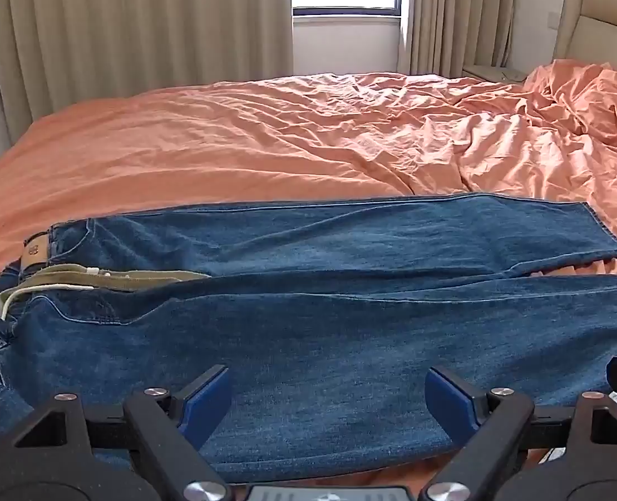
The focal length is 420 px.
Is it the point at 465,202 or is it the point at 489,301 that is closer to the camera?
the point at 489,301

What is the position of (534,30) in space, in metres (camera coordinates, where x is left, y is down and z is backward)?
(-1.166, -1.185, -1.746)

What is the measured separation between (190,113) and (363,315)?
0.796 metres

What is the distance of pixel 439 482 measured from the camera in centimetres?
6.0

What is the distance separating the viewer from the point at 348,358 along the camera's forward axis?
15.85 inches

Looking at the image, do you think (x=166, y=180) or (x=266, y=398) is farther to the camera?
(x=166, y=180)

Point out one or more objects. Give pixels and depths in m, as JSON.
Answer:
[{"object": "orange bedsheet", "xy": [226, 141], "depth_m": 0.849}, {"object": "blue jeans", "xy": [326, 325], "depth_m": 0.430}, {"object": "white drawstring", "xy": [60, 286], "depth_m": 0.451}]

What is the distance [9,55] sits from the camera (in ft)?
4.526

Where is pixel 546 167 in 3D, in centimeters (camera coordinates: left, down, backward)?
(-49.1, -18.0, -76.0)

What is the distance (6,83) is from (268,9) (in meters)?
1.253

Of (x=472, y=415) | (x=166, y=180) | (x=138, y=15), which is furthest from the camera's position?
(x=138, y=15)

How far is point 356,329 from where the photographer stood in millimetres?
429

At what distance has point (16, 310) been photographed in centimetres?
42.0

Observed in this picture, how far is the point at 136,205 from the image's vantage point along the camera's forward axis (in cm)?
64.6

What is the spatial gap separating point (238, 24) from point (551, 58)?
1496mm

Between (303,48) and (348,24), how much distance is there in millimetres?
263

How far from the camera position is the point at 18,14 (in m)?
1.299

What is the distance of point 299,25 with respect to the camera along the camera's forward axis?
1806 mm
